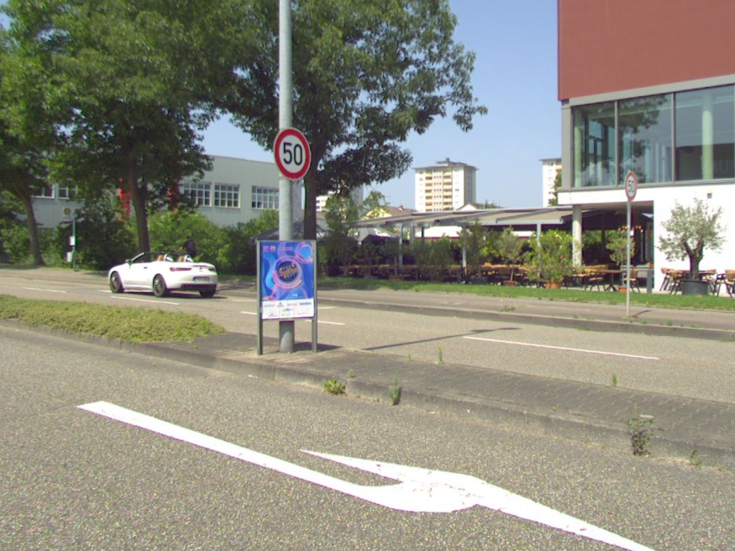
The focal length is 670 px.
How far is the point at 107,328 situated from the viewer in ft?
30.1

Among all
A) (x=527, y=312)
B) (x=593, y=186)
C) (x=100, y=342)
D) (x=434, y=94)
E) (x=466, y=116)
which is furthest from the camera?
(x=593, y=186)

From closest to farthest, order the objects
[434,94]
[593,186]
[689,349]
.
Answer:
[689,349]
[434,94]
[593,186]

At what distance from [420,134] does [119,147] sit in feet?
58.4

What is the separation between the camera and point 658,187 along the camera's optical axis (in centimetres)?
2362

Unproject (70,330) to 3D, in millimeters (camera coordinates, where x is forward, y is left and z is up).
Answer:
(9879, 4316, -774)

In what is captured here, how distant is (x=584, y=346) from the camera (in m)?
10.7

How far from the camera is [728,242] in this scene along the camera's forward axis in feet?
73.0

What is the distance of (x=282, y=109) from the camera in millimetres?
22726

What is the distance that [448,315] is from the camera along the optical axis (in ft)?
52.4

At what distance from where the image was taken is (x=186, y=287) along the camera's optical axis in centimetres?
1849

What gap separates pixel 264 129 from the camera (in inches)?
1116

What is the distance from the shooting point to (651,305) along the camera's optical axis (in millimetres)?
15877

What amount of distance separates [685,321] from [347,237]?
17.9 m

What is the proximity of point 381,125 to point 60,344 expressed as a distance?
12555 millimetres

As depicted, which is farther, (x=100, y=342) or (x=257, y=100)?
(x=257, y=100)

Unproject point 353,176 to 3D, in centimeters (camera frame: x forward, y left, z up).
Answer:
(2456, 51, 356)

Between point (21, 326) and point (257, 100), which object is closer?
point (21, 326)

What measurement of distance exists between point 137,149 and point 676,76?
2282 centimetres

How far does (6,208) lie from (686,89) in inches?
2313

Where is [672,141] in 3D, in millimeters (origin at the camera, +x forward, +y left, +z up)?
(23140, -10768, 4604)

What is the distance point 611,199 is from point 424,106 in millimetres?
8270
